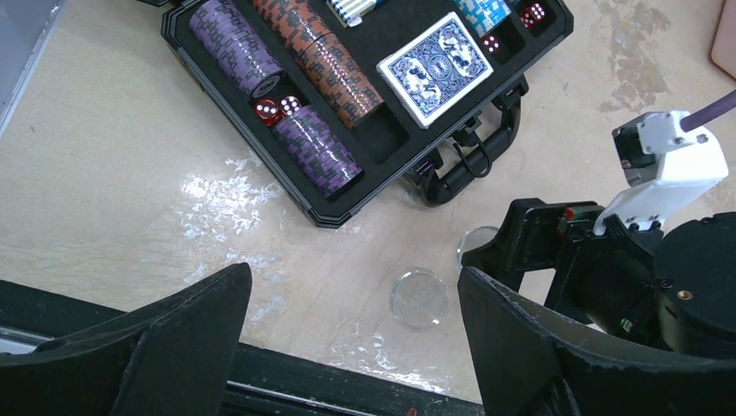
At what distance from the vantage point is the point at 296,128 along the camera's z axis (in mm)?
288

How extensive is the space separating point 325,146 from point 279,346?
18.7 centimetres

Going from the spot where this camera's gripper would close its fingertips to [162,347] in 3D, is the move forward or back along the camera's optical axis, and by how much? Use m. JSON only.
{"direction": "back", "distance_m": 0.064}

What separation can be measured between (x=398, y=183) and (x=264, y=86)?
15.6 cm

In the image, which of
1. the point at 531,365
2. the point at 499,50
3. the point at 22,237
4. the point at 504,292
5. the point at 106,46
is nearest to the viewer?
the point at 531,365

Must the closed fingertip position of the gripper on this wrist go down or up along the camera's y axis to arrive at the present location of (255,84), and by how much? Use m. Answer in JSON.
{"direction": "up", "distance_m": 0.118}

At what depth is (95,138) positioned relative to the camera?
12.13 inches

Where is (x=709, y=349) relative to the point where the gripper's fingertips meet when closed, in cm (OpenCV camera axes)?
(14.6, 3.3, 0.4)

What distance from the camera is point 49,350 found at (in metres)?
0.07

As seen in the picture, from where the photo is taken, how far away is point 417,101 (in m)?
0.32

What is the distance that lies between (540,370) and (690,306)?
12.1 centimetres

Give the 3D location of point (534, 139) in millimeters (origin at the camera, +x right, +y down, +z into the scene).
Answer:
(182, -79, 421)

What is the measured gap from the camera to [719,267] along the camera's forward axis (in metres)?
0.15

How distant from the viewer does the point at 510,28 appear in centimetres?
36.1

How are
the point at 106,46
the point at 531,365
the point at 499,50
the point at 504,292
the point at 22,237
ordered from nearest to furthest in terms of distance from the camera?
the point at 531,365, the point at 504,292, the point at 22,237, the point at 106,46, the point at 499,50

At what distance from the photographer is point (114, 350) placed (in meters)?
0.07

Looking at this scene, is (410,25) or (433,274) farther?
(433,274)

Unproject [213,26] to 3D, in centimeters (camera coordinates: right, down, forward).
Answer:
(-11.6, -13.4, 27.2)

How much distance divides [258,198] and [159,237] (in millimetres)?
88

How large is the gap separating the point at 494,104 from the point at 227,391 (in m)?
0.36

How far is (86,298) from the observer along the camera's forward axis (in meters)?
0.30

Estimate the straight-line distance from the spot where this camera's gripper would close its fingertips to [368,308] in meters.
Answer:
0.23

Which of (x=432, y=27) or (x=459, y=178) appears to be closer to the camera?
(x=432, y=27)

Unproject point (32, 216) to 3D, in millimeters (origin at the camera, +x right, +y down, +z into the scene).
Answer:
(-270, 5, 294)

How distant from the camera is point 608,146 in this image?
0.45 meters

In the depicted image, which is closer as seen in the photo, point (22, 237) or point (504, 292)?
point (504, 292)

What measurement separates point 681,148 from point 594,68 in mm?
293
